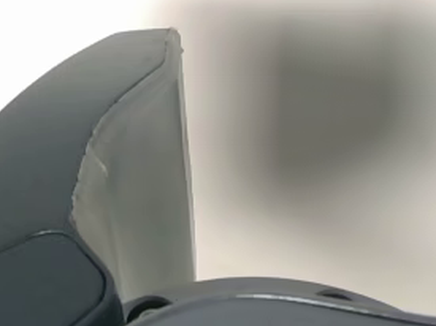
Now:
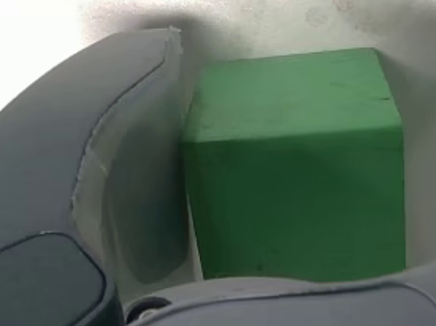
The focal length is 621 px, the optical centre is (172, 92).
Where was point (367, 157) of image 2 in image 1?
out of view
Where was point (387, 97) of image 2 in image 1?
out of view
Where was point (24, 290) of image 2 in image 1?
on the gripper
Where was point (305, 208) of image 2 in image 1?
out of view
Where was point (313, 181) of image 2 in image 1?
out of view
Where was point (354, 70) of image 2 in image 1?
out of view
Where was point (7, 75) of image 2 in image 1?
out of view
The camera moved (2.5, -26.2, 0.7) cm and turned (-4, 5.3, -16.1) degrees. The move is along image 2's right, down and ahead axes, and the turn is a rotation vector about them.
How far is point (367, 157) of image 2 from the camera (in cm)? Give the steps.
Same point in image 1: out of view, so can't triangulate
Estimated depth ≈ 11.1 cm
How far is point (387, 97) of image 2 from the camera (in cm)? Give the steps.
Same point in image 1: out of view, so can't triangulate
Estimated depth ≈ 11.9 cm
